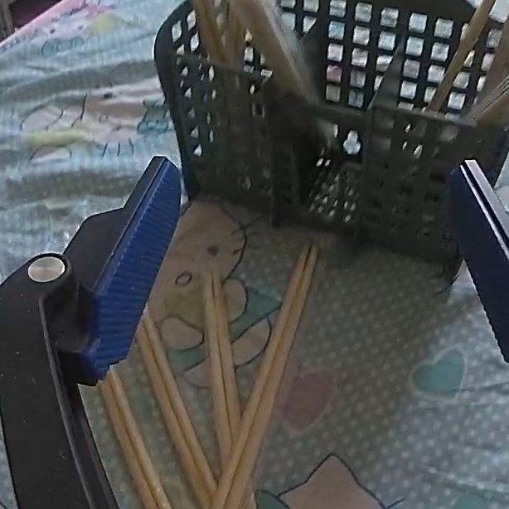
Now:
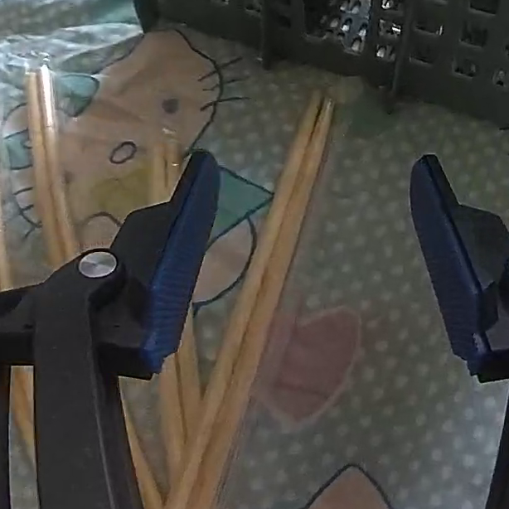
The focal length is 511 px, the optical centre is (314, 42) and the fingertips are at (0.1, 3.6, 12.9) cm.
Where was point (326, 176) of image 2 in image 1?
[313, 292]
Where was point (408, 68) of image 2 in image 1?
[363, 227]
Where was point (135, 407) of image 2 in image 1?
[197, 425]
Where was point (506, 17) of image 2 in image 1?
[418, 199]
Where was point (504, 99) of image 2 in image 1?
[425, 244]
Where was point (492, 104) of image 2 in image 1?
[418, 247]
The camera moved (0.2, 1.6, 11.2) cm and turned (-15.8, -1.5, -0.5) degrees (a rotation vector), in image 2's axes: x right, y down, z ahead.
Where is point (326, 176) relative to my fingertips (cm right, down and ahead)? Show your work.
In image 1: (313, 292)
Lens distortion: too large to triangulate
Depth: about 16.2 cm
Right of the camera: about 0.4 cm
Down from the camera: about 4.4 cm
Offset = (right, down, depth) - fingertips = (0.4, 4.4, 16.2) - (0.1, 3.6, 12.9) = (0.3, 0.8, 3.3) cm
Would closing now pinch that exact spot? no
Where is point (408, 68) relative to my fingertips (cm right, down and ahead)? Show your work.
In image 1: (363, 227)
Lens distortion: too large to triangulate
Depth: about 17.2 cm
Right of the camera = (x - centre x) * depth / focal length = (408 - 314) * 17.2 / 511 = 3.2 cm
Down from the camera = (y - centre y) * depth / focal length = (68 - 42) * 17.2 / 511 = 0.9 cm
Offset = (right, down, depth) - fingertips = (3.2, 0.9, 17.2) - (0.1, 3.6, 12.9) = (3.1, -2.7, 4.3) cm
Would closing now pinch that exact spot? no
